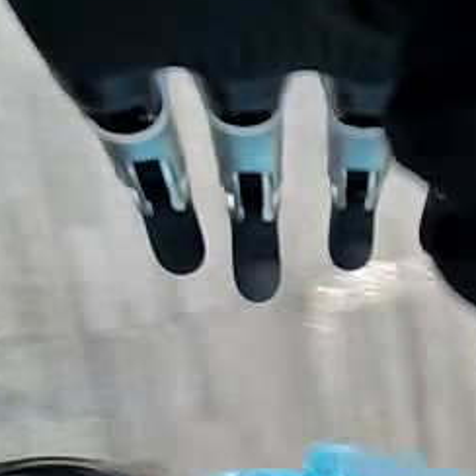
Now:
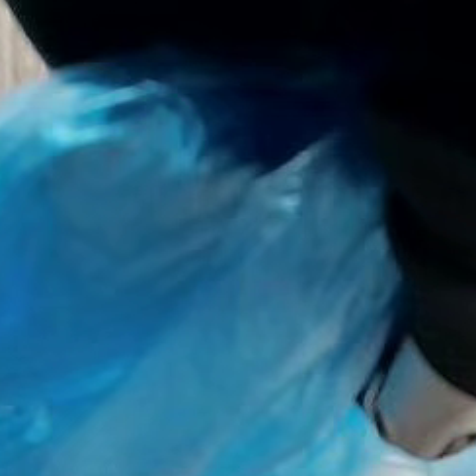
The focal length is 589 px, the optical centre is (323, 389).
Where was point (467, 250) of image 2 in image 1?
on the gripper
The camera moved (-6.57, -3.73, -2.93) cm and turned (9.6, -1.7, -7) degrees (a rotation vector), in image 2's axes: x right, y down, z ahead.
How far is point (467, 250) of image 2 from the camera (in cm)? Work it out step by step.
Same point in image 1: it moves with the camera, so can't triangulate
Depth ≈ 5.5 cm
